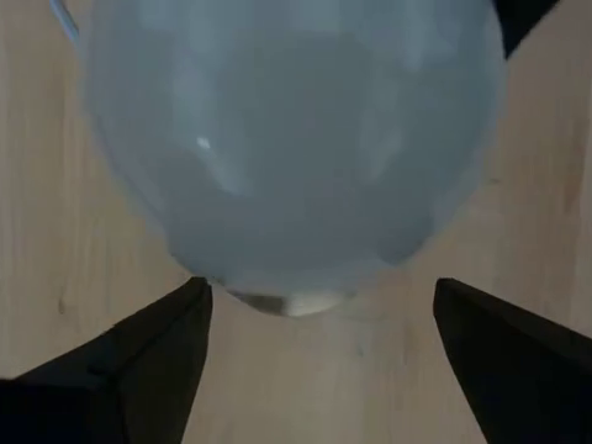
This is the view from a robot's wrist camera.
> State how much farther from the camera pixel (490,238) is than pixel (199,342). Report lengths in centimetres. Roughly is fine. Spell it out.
Eleven centimetres.
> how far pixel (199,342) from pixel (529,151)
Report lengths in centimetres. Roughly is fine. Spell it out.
Nineteen centimetres.
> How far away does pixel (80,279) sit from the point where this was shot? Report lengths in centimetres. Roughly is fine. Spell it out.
Nineteen centimetres.
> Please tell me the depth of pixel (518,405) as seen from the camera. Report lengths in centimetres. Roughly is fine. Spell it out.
Eight centimetres.
